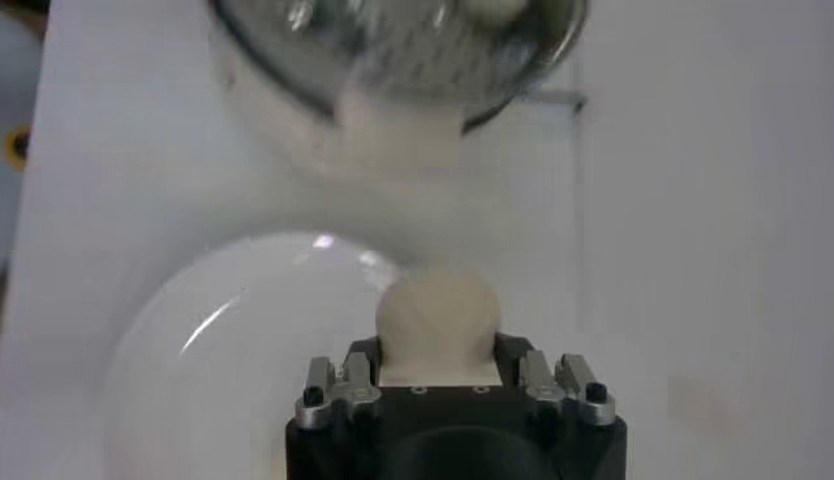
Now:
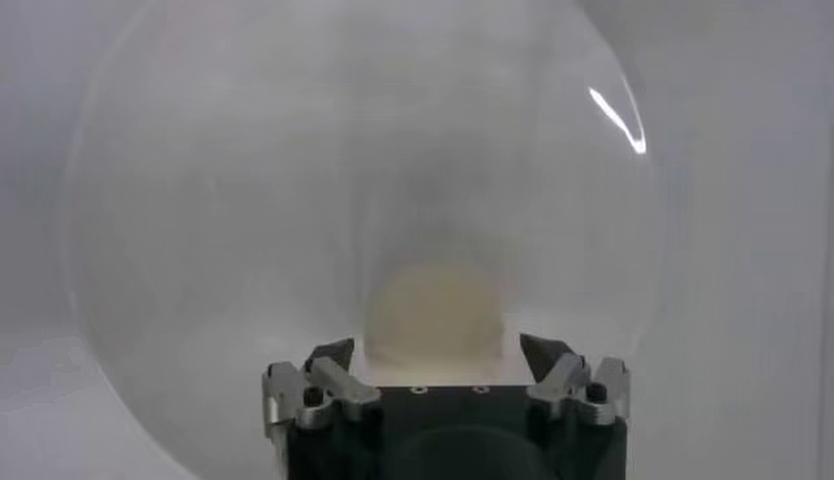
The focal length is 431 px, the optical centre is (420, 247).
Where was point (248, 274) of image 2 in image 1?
[197, 430]
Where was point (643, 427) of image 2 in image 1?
out of view
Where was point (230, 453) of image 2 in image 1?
out of view
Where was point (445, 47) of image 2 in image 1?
[324, 293]
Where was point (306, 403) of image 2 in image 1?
on the gripper
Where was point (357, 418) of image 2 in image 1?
on the gripper
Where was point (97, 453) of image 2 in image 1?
out of view
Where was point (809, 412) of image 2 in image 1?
out of view
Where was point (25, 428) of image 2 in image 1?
out of view
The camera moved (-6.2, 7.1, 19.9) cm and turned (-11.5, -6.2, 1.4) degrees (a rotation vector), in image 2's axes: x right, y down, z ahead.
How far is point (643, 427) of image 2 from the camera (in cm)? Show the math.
Same point in image 1: out of view, so can't triangulate
Depth by eye ≈ 30.6 cm
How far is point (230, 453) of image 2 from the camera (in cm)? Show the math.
Same point in image 1: out of view, so can't triangulate
Depth by eye ≈ 21.8 cm
